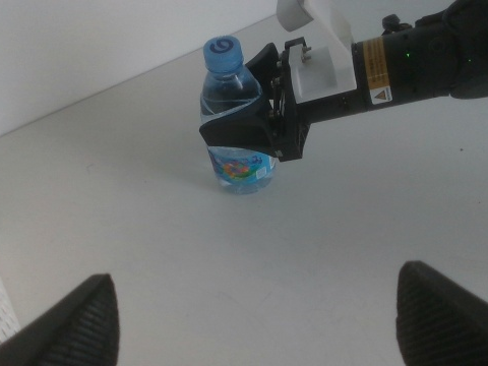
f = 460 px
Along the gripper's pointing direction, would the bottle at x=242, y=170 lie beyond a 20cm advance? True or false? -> True.
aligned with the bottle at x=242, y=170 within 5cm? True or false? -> False.
